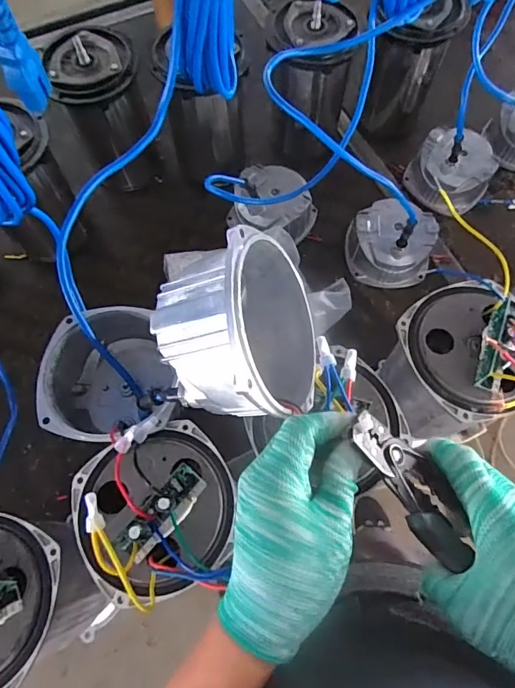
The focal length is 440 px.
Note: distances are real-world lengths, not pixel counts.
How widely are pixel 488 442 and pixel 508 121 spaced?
3.379ft

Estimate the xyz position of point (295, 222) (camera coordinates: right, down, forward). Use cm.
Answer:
(6.0, -19.1, 69.6)

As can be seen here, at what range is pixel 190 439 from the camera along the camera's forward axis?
0.393m

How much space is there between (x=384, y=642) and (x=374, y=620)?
1.06 inches

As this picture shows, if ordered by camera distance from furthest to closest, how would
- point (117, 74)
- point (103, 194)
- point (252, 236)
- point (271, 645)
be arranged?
point (103, 194) → point (117, 74) → point (252, 236) → point (271, 645)

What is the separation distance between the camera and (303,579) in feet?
0.830

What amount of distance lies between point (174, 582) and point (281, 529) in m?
0.136

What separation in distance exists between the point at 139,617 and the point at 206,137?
4.503 feet

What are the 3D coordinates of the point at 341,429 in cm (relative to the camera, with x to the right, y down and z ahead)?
(5.6, 5.7, 29.4)

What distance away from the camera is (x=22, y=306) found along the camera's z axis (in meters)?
0.723

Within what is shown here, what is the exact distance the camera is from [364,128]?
84.2 cm

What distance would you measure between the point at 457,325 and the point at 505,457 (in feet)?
4.119

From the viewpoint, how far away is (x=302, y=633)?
258 mm

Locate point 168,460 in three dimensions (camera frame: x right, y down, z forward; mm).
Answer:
(-77, 102, 384)

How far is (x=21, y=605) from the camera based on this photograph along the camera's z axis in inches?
13.53

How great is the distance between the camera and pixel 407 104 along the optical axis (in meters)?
0.778

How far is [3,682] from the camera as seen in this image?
32.7 cm

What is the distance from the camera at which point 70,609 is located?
0.402 meters

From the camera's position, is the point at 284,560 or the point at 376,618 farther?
the point at 376,618

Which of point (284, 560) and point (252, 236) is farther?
point (252, 236)

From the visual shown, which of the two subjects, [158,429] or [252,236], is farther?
[158,429]

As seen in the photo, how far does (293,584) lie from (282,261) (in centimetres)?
22.8

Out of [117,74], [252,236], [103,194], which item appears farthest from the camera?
[103,194]
